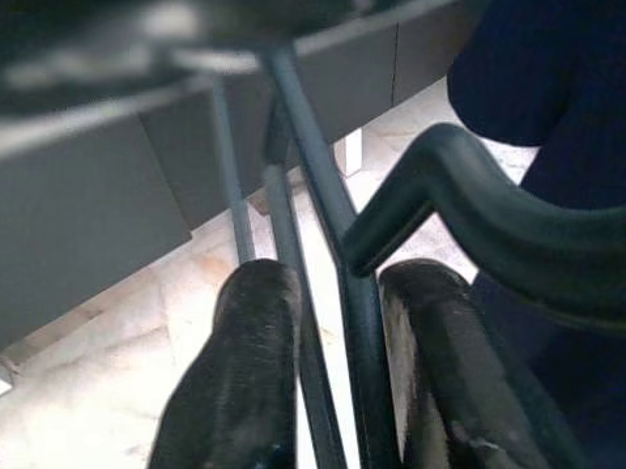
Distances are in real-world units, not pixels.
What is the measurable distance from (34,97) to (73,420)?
0.834 metres

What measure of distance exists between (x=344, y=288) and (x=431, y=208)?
32mm

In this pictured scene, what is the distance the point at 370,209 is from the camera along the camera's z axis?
0.292 feet

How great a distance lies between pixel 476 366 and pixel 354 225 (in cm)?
3.8

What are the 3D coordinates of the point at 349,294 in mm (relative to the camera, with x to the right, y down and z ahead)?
(7, 11, 98)

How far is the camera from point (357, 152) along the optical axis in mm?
1021

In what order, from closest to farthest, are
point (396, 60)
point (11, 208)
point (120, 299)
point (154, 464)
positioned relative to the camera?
point (154, 464), point (11, 208), point (396, 60), point (120, 299)

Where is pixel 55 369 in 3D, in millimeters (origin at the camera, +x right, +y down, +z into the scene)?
(-437, 229, 882)

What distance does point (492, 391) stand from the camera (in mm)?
62

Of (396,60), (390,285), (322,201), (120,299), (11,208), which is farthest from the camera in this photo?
(120,299)

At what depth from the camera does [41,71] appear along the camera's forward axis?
4.91 inches

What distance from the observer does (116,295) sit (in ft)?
3.124

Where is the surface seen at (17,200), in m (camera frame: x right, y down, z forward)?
(-0.300, -0.034, 0.529)

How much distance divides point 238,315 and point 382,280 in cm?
3.0

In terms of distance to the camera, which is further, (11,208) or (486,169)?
(11,208)

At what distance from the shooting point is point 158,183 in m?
0.633

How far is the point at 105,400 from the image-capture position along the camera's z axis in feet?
2.783

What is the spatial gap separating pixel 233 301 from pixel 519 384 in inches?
1.59

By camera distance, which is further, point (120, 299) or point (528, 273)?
point (120, 299)

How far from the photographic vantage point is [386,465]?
0.277 ft

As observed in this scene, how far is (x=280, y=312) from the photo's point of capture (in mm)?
77

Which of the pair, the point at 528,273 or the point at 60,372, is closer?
the point at 528,273

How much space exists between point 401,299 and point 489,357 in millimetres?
18
